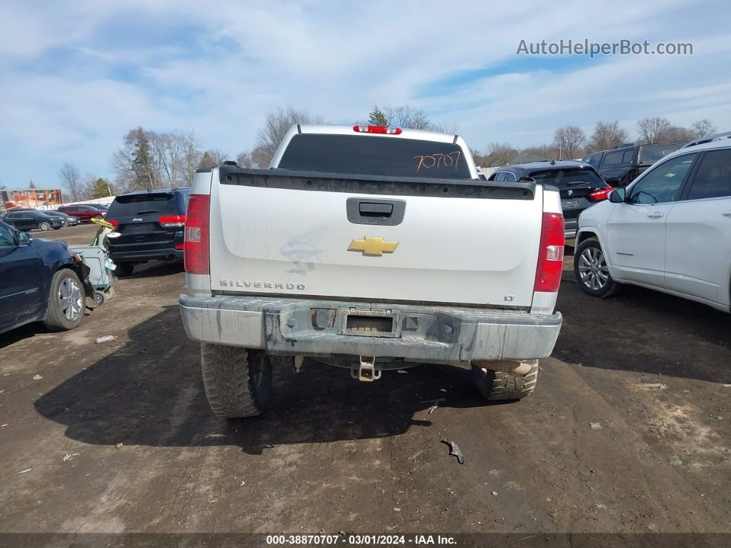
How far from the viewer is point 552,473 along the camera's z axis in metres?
2.93

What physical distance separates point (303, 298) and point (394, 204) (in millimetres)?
757

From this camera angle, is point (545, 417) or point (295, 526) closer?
point (295, 526)

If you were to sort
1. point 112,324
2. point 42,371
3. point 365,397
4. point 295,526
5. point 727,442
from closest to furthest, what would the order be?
1. point 295,526
2. point 727,442
3. point 365,397
4. point 42,371
5. point 112,324

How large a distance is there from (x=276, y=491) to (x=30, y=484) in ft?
5.13

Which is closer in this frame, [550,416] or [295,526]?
[295,526]

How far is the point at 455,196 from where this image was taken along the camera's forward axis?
2754 mm

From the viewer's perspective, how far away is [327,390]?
4168 mm

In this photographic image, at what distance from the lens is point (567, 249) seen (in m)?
10.8

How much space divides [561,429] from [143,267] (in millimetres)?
11171

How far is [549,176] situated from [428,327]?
750 cm

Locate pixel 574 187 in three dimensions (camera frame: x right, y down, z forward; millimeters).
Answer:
(3915, -1614, 9141)

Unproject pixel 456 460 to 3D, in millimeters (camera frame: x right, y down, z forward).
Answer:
(574, 1180, 3096)

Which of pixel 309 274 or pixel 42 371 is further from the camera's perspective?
pixel 42 371

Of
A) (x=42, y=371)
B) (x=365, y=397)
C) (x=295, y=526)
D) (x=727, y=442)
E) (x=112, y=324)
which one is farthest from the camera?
(x=112, y=324)

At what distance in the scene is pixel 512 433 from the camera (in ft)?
11.2

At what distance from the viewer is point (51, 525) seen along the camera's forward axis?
261cm

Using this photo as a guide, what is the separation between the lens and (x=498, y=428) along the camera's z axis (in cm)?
347

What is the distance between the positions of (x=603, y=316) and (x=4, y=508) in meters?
5.88

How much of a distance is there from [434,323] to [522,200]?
0.86 meters

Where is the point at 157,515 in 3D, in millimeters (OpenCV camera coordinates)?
(-1128, 1308, 2648)

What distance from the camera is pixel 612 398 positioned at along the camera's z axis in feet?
12.6

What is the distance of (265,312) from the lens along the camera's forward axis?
2.68 m
